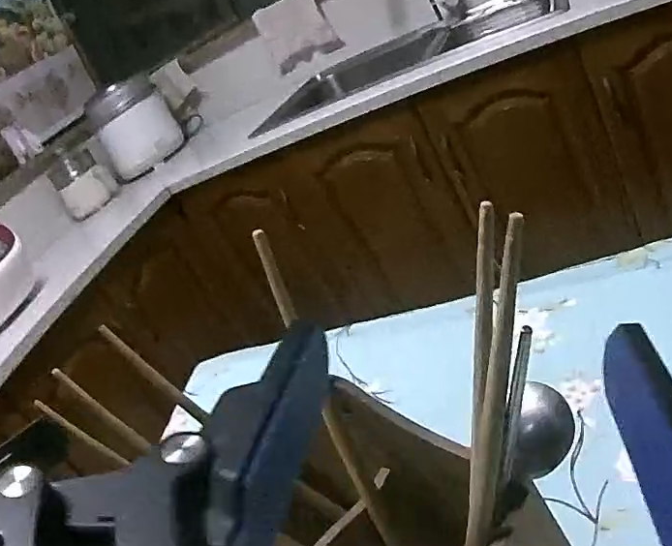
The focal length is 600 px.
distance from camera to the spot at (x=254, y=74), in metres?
1.867 metres.

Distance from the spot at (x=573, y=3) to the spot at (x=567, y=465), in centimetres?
101.2 centimetres.

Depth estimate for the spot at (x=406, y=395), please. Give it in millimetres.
488 millimetres.

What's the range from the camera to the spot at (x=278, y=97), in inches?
69.4 inches.

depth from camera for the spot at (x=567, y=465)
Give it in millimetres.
347 millimetres.

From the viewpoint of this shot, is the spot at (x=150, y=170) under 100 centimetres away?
Nope.

